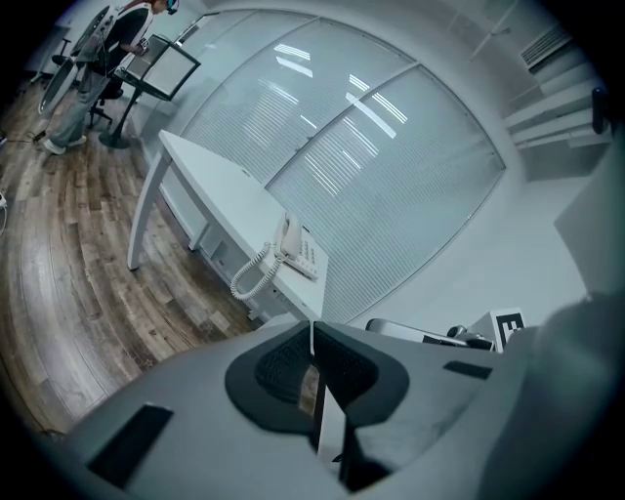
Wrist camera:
Relative to the camera, the telephone seen at (296, 251) sits at a depth of 38.2 cm.
Relative to the camera, the spot at pixel (347, 173) sits at a depth of 82.3 cm.
Relative to the camera, the spot at pixel (414, 301) sits at a depth of 88.0 cm.
Relative to the camera, the spot at pixel (297, 275) sits at a depth of 39.6 cm.
Relative to the camera, the table seen at (210, 181) sits at a depth of 36.9 cm.
